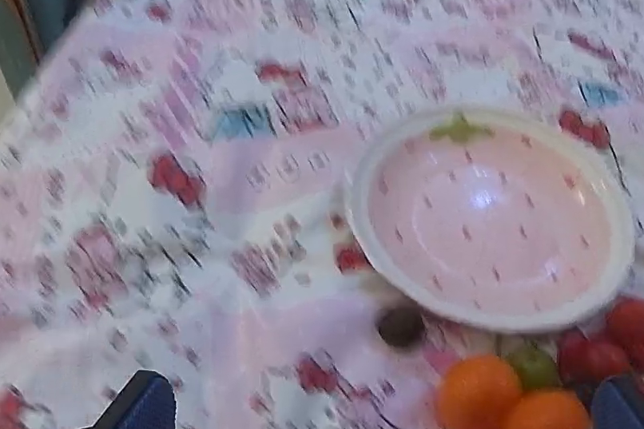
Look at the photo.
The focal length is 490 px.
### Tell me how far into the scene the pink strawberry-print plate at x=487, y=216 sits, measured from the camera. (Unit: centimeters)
34.7 cm

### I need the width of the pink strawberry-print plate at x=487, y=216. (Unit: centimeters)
19.4 cm

